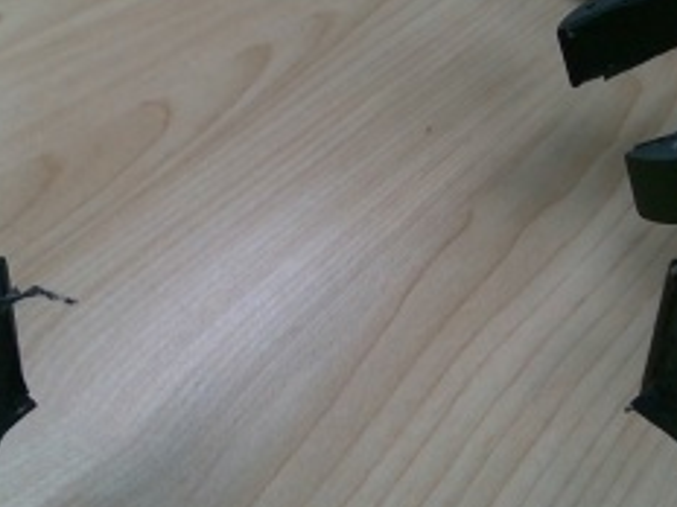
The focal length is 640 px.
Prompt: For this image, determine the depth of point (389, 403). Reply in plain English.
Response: Roughly 16.4cm from the viewpoint.

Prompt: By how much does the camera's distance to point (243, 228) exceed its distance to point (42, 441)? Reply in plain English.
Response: Roughly 4.9cm farther from the camera.

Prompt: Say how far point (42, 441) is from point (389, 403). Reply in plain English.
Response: Approximately 8.5cm.

